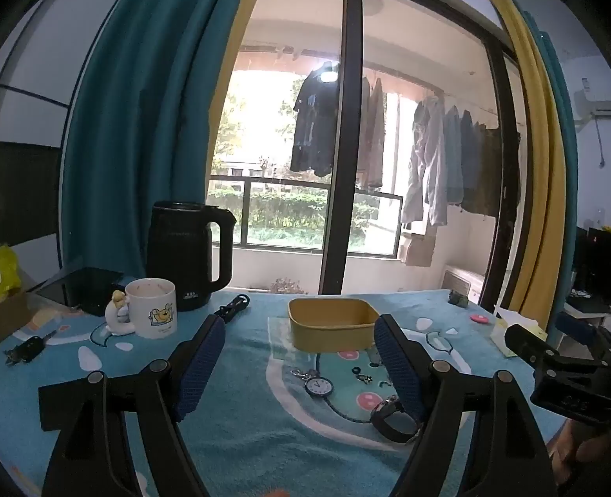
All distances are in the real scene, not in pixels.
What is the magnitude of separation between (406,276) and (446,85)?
5.665 ft

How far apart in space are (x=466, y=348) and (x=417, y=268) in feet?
6.52

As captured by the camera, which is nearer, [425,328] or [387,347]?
[387,347]

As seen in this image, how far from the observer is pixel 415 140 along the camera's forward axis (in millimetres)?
1413

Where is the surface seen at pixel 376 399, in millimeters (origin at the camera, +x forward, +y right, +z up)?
(264, 95, -198)

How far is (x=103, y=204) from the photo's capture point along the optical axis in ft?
1.55

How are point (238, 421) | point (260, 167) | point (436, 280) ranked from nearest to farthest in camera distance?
point (238, 421) → point (260, 167) → point (436, 280)

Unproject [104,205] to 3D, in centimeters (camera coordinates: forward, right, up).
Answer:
(47.4, -53.9, 11.9)

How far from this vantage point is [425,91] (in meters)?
1.22

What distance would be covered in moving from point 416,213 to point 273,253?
1.18 meters

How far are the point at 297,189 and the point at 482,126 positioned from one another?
1574 mm

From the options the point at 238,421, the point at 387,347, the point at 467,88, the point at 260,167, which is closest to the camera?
the point at 387,347

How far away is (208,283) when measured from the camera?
1.532 ft

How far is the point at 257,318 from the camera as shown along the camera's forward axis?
465 millimetres

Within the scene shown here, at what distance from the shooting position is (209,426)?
192 mm

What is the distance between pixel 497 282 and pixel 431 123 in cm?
99.9

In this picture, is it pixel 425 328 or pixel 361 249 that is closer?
pixel 425 328

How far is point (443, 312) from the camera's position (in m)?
0.53

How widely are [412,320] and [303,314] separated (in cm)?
25.2

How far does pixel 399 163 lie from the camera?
5.477 ft

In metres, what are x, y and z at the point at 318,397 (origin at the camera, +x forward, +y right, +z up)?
(0.267, 0.018, -0.190)

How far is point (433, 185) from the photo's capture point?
4.051 ft
